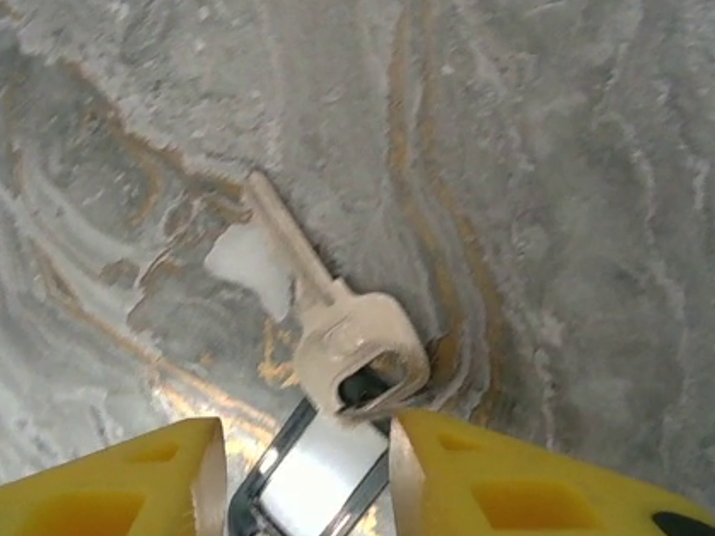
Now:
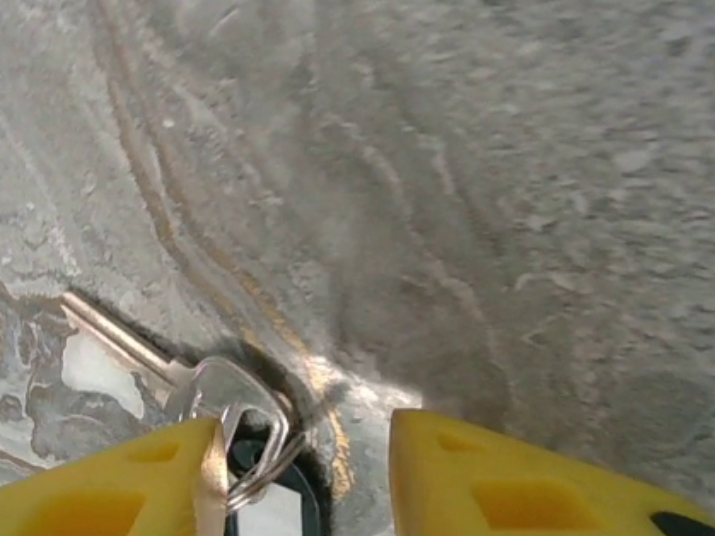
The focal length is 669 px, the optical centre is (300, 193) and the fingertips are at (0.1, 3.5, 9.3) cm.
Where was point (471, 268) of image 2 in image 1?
[690, 276]
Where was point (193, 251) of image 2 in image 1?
[419, 185]
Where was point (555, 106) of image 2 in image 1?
out of view
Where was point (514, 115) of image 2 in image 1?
out of view
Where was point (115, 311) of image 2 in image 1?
[301, 215]
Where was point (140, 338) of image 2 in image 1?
[313, 249]
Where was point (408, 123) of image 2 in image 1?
[684, 143]
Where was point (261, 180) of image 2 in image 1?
[521, 145]
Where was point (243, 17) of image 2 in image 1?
[566, 10]
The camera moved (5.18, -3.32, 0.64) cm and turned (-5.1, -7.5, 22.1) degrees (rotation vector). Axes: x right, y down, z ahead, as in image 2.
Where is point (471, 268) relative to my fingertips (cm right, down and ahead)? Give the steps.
Same point in image 1: (690, 276)
Lens distortion: small
With the camera's turn undone = (690, 276) rotated by (5.1, 7.5, -22.1) degrees = (809, 37)
Disparity in x = 809 - 471 = 338 px
Pixels from centre = 809 - 300 = 509 px
Depth = (focal length * move right - pixels from centre * move ahead) / disparity = (669 * 5.18 - 509 * 0.64) / 338 = (3465.42 - 325.76) / 338 = 3139.66 / 338 = 9.3 cm
Right of the camera = (x - centre x) * depth / focal length = (471 - 300) * 9.3 / 669 = 2.4 cm
Down from the camera = (y - centre y) * depth / focal length = (268 - 193) * 9.3 / 669 = 1.0 cm
Offset = (right, down, depth) - fingertips = (2.4, 1.0, 9.3) - (0.1, 3.5, 9.3) = (2.3, -2.5, 0.0) cm
Between the fingers? no
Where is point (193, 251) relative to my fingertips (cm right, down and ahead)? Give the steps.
Same point in image 1: (419, 185)
Lens distortion: small
With the camera's turn undone = (419, 185) rotated by (5.1, 7.5, -22.1) degrees = (487, 62)
Disparity in x = 487 - 193 = 294 px
Pixels from centre = 487 - 300 = 187 px
Depth = (focal length * move right - pixels from centre * move ahead) / disparity = (669 * 5.18 - 187 * 0.64) / 294 = (3465.42 - 119.68) / 294 = 3345.74 / 294 = 11.4 cm
Right of the camera = (x - centre x) * depth / focal length = (193 - 300) * 11.4 / 669 = -1.8 cm
Down from the camera = (y - centre y) * depth / focal length = (251 - 193) * 11.4 / 669 = 1.0 cm
Offset = (right, down, depth) - fingertips = (-1.8, 1.0, 11.4) - (0.1, 3.5, 9.3) = (-1.9, -2.5, 2.1) cm
Between the fingers? no
